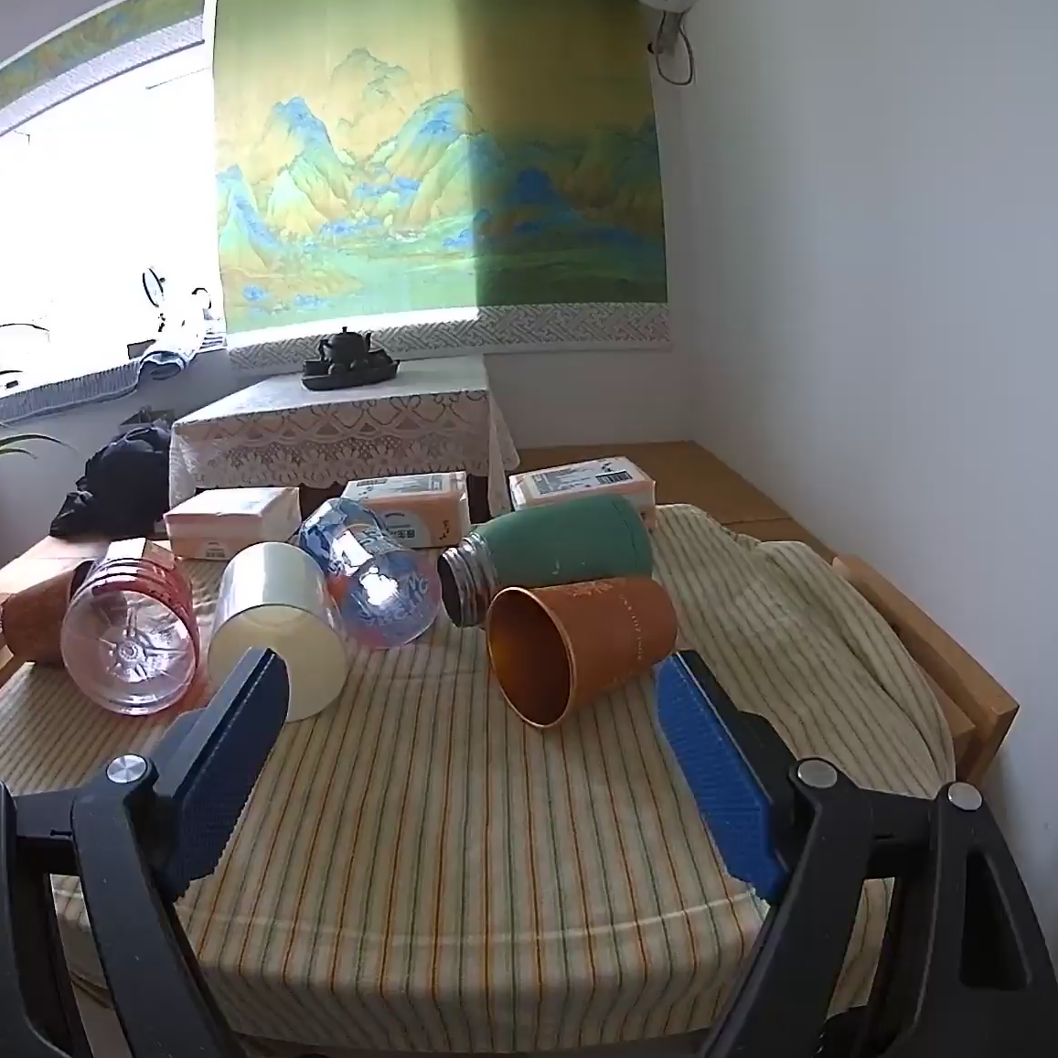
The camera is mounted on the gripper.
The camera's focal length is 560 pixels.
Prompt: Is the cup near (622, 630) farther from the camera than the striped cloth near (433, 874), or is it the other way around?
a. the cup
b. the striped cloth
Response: a.

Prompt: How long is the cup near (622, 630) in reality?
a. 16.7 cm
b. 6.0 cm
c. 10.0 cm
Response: c.

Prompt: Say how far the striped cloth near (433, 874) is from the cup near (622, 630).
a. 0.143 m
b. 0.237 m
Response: a.

